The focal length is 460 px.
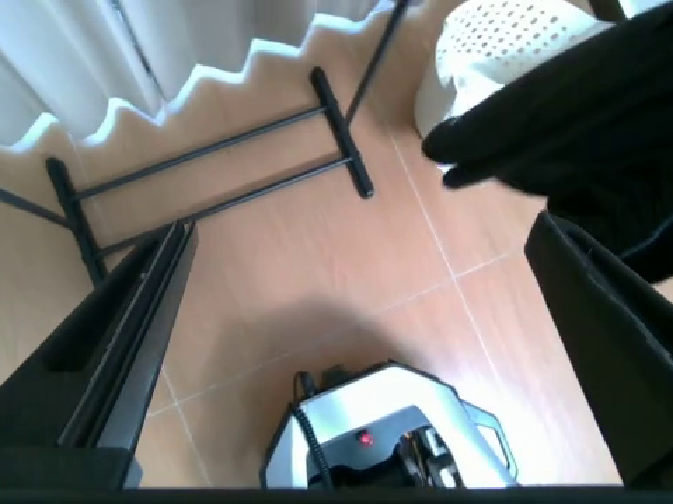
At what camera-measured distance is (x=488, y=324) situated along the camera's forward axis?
127.4cm

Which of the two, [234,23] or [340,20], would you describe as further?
[340,20]

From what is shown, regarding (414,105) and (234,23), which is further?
(414,105)

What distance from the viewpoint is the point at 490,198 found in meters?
1.328

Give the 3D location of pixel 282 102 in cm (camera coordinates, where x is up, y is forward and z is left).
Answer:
(42.3, 128.4, 15.6)

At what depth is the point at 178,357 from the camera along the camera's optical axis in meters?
1.146

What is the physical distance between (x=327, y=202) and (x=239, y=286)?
33.2 centimetres

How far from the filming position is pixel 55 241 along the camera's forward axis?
1.135 meters

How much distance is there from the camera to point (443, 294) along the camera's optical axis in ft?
4.157

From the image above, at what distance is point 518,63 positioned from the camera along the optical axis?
4.291 ft

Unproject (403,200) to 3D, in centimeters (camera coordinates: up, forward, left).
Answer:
(14.5, 129.1, -18.5)

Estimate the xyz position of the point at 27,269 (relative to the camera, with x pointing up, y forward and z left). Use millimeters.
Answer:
(-44, 1115, 779)

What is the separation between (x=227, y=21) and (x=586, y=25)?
87.5 centimetres

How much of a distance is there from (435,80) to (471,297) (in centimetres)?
58.7

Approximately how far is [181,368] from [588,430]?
3.705 ft

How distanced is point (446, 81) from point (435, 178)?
33.1cm

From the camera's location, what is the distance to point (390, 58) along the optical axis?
135.1 cm

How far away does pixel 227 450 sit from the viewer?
1.137m

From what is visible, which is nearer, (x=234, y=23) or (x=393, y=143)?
(x=234, y=23)

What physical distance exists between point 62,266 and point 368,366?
0.827 meters

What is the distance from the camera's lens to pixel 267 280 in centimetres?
120.6
